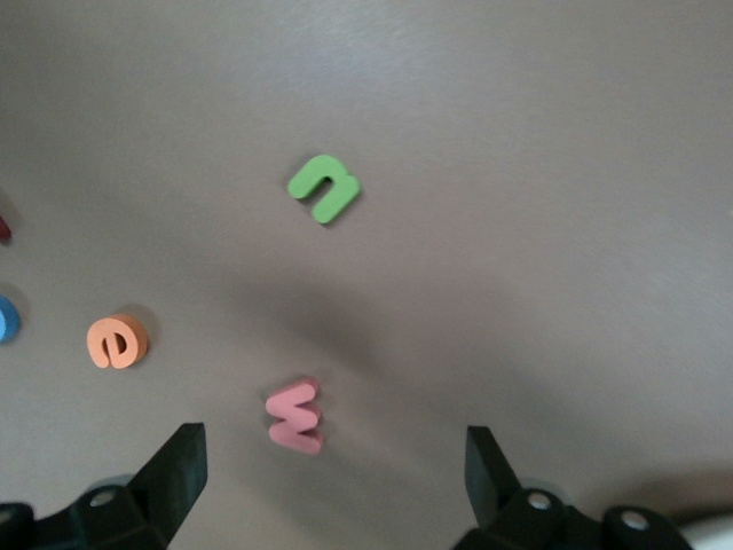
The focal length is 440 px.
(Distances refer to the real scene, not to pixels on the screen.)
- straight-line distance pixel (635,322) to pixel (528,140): 9.3 centimeters
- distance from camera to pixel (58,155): 19.8 centimeters
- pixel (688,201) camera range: 18.3 centimeters
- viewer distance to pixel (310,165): 18.4 centimeters
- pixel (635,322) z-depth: 19.3 centimeters
